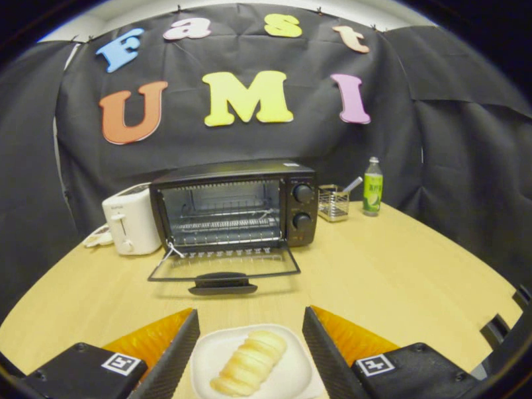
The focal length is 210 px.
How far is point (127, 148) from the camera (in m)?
0.67
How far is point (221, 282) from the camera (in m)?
0.32
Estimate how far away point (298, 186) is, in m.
0.40
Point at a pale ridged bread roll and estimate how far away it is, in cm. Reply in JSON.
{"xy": [247, 369], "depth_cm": 16.9}
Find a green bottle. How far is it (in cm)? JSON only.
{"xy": [373, 179], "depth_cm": 56.2}
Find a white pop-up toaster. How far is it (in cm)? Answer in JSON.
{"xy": [126, 207], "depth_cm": 41.1}
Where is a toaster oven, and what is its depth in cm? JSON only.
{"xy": [232, 207], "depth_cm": 60.3}
